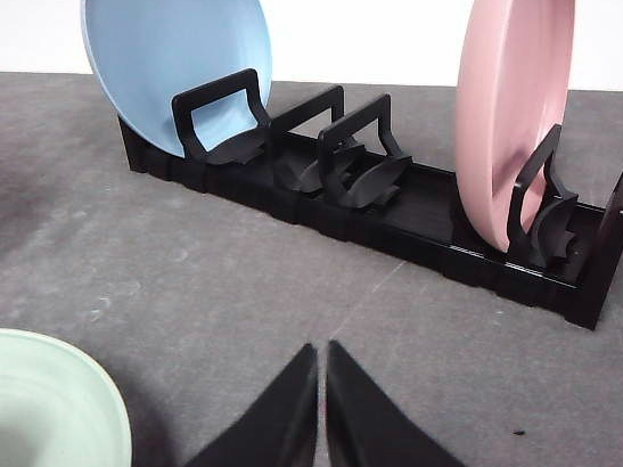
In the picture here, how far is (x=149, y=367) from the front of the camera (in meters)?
0.280

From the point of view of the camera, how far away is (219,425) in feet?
0.815

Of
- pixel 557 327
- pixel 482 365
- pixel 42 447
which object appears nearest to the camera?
pixel 42 447

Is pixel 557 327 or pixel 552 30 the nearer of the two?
pixel 557 327

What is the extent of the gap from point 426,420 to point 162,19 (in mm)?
389

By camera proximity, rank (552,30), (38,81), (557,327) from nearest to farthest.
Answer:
1. (557,327)
2. (552,30)
3. (38,81)

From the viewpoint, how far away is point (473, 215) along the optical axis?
288 millimetres

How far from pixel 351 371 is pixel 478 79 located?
0.616ft

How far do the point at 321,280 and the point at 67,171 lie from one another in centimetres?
29.1

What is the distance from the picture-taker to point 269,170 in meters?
0.463

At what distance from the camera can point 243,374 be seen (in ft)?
0.902

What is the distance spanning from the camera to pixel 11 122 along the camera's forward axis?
0.599 m

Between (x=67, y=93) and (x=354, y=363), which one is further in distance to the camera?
(x=67, y=93)

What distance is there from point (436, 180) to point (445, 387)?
214 mm

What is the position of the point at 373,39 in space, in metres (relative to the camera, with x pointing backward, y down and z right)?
(-0.675, -0.255, 0.081)

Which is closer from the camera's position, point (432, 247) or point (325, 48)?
point (432, 247)

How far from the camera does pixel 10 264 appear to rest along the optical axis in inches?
14.24

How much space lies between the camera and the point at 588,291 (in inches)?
11.40

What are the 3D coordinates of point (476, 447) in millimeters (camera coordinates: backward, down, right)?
(-235, 98, 76)

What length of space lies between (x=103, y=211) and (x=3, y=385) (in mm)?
189

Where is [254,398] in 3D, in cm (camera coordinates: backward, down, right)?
(-26.1, 8.4, -2.9)

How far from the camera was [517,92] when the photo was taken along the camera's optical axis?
0.372m

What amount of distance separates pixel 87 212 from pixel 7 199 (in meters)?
0.078
